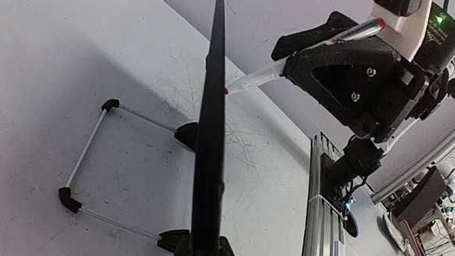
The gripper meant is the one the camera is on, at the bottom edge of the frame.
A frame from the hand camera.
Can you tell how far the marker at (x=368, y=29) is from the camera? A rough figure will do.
About 16cm

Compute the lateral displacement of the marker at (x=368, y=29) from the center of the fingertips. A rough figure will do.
Right: 12cm

